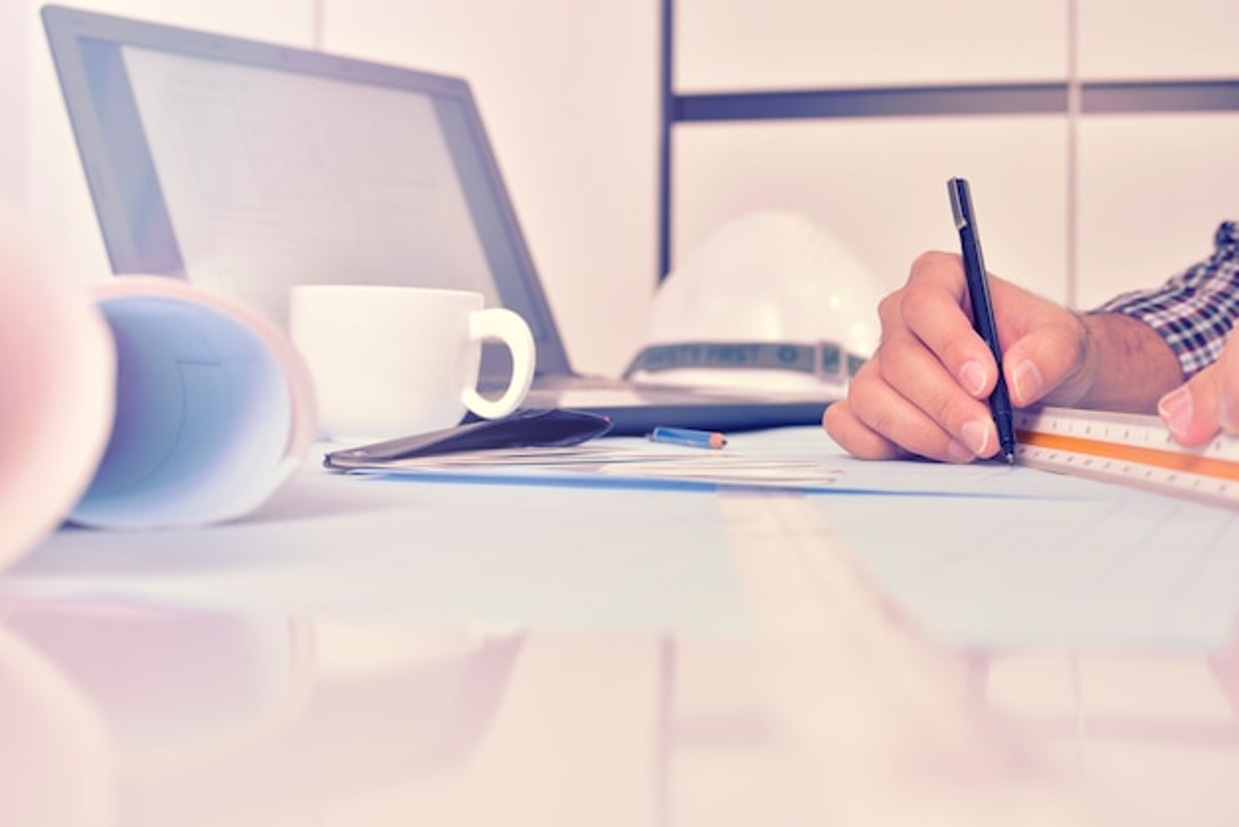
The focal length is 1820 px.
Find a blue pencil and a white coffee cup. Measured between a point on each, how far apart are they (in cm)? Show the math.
Blue pencil: pixel (687, 438), depth ≈ 90.3 cm
White coffee cup: pixel (402, 357), depth ≈ 86.3 cm
Offset across the image ≈ 14.2 cm
Depth offset = 90.3 - 86.3 = 4.0 cm
Straight-line distance = √(offset across the image² + depth offset²) = √(14.2² + 4.0²) = 14.8 cm
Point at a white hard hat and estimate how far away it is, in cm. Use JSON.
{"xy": [762, 309], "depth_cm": 137.3}
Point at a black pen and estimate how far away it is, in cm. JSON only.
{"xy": [982, 309], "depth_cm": 87.8}
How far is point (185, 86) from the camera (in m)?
1.135
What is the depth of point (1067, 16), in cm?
178.2
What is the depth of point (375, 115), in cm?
124.9
